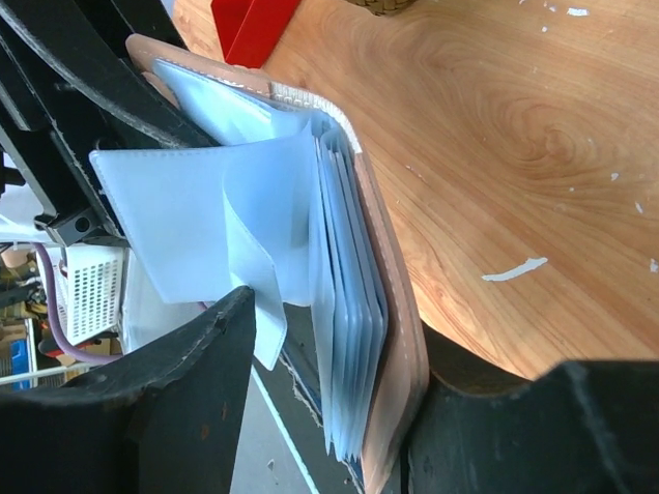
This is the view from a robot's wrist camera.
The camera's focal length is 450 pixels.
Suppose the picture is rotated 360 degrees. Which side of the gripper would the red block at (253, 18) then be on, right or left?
left
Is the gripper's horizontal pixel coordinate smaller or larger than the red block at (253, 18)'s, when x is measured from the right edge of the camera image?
smaller
